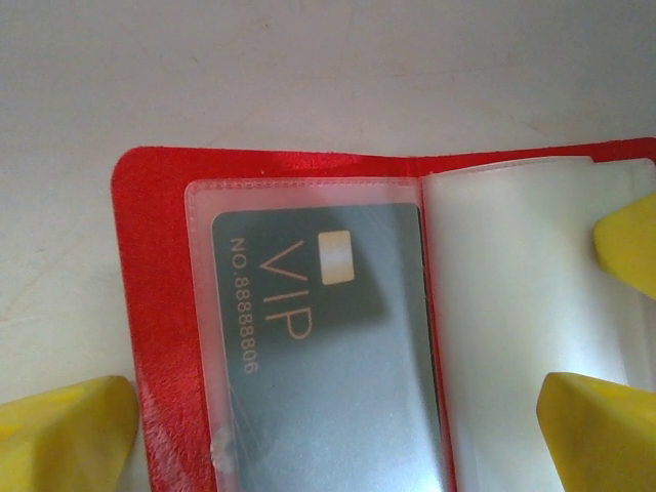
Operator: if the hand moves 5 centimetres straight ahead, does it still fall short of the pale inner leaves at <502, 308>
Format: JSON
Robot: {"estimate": false}
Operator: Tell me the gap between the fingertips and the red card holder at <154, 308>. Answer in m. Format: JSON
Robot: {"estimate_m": 0.045}
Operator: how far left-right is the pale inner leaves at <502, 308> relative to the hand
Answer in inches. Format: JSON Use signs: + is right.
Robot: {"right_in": 1.8}
